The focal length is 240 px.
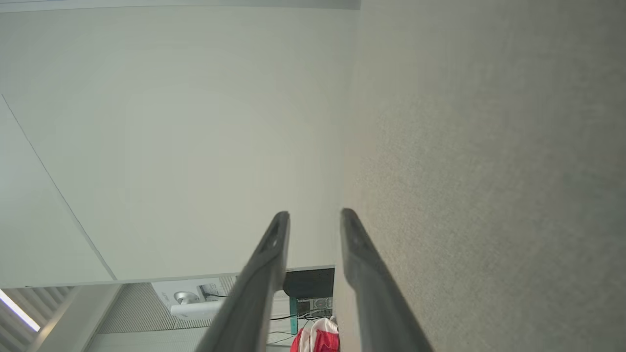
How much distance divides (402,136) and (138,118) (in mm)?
753

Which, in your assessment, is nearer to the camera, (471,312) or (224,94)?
(471,312)

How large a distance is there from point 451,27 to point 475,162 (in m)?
0.082

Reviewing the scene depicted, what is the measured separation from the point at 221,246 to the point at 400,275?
2.813 feet

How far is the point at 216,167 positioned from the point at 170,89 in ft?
0.837

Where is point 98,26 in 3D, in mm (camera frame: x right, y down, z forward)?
(-525, -363, 567)

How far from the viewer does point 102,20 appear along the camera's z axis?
0.562 m

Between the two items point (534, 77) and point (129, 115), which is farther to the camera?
point (129, 115)

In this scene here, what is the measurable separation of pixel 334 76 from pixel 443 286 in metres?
0.622

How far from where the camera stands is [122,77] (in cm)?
62.7

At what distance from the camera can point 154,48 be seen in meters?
0.605

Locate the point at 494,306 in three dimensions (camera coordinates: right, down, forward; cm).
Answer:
(9.7, 7.1, 12.6)

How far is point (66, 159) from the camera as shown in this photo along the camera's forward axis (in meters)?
0.716

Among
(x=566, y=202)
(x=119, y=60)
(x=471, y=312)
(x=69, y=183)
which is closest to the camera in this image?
(x=566, y=202)

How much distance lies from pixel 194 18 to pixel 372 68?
0.542 meters

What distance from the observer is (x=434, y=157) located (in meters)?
0.167

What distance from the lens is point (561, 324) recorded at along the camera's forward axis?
0.311 ft

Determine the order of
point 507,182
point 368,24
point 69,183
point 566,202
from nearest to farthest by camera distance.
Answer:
point 566,202 → point 507,182 → point 368,24 → point 69,183

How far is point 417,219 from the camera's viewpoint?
0.191m

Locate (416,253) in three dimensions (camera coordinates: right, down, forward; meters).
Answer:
(0.084, 0.064, 0.194)

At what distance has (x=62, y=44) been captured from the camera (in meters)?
0.575

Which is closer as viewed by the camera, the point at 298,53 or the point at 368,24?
the point at 368,24

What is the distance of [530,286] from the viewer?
0.349ft
